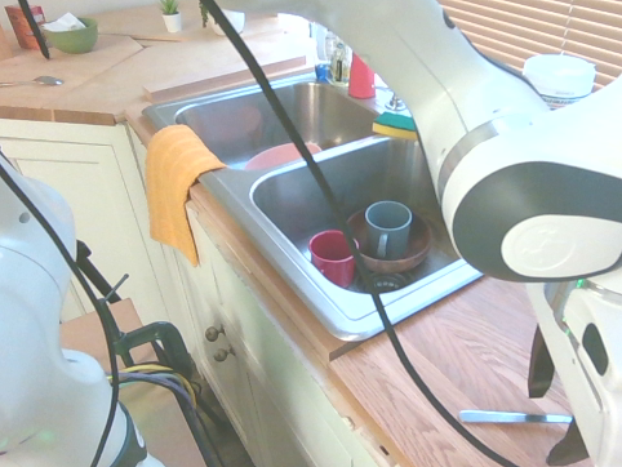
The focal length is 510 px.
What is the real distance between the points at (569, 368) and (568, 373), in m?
0.005
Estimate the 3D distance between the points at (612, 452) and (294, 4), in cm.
33.3
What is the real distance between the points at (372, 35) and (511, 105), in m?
0.10
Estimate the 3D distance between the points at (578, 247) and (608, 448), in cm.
14.8
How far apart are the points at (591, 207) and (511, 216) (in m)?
0.04
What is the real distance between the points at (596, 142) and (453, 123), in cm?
9.4
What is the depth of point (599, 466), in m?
0.35
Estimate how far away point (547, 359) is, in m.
0.49
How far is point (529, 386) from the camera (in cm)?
51.3
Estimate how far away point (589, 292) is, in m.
0.34
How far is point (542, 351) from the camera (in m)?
0.48
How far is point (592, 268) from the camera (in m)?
0.29
